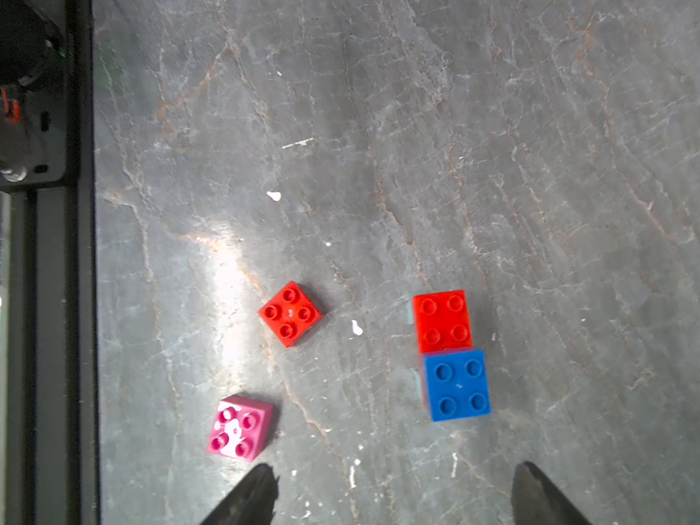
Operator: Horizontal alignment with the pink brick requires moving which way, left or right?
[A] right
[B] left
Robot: [B]
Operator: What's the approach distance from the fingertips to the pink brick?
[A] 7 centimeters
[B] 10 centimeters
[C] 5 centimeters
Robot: [B]
